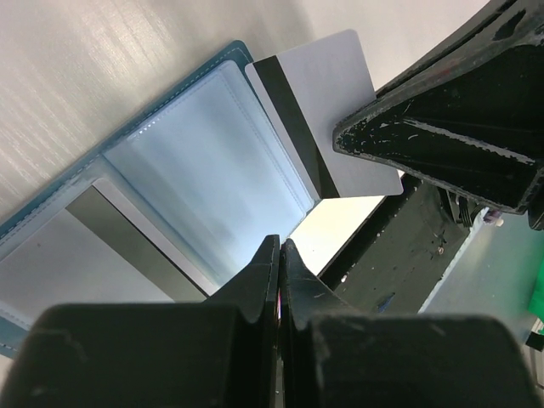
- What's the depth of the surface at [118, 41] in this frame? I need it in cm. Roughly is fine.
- 13 cm.
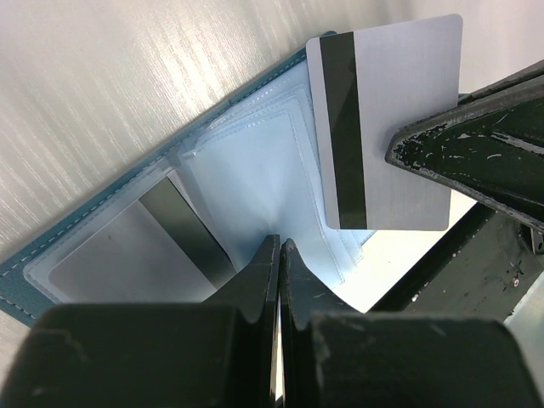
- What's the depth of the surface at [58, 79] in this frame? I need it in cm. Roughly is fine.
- 10 cm.
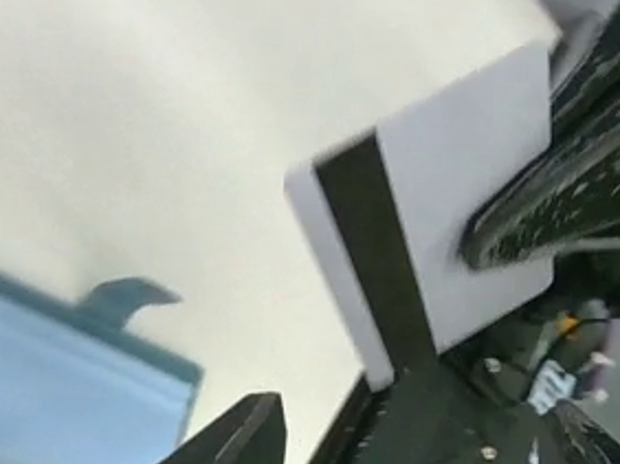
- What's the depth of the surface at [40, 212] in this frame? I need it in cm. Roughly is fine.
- 39 cm.
